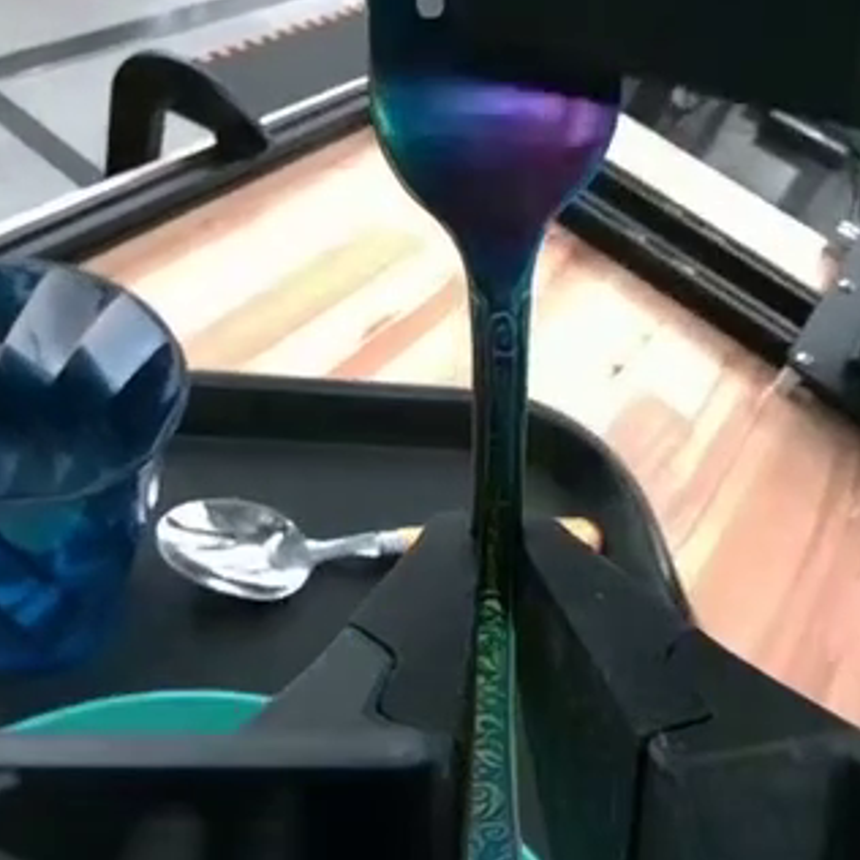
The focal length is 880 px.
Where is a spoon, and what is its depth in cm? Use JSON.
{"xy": [235, 545], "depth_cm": 33.8}
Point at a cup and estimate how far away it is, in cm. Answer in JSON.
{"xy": [6, 374], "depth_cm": 26.2}
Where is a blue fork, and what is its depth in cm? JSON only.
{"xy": [496, 137], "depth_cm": 8.2}
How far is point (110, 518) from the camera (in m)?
0.249
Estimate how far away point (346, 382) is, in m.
0.409
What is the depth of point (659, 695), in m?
0.063
